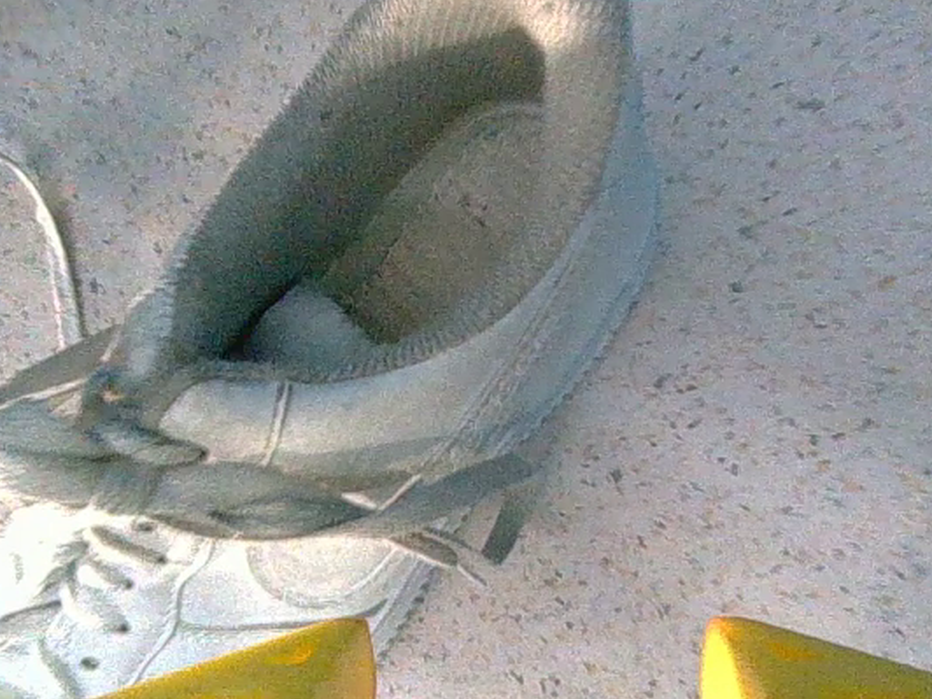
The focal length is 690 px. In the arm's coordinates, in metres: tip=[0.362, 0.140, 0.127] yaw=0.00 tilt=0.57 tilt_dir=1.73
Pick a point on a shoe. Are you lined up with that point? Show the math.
Shoe: at (253, 461)
Going straight down, the gripper lands at: (574, 550)
Offset right in the picture ≈ -0.052 m
Offset up in the picture ≈ 0.027 m
Picture right, in the arm's axes = (cos(yaw), sin(yaw)) = (cos(0.00), sin(0.00)) = (1.000, 0.000)
Picture up, in the arm's axes = (-sin(yaw), cos(yaw)) = (0.000, 1.000)
Move = offset right · picture right + offset up · picture up = -0.052 · (1.000, 0.000) + 0.027 · (0.000, 1.000) = (-0.052, 0.027) m
New position = tip + move = (0.362, 0.140) + (-0.052, 0.027) = (0.310, 0.167) m
Distance to move = √((-0.052)² + 0.027²) = 0.059 m
Lined up (within 0.02 m)? 0.059 ≥ 0.02, so no
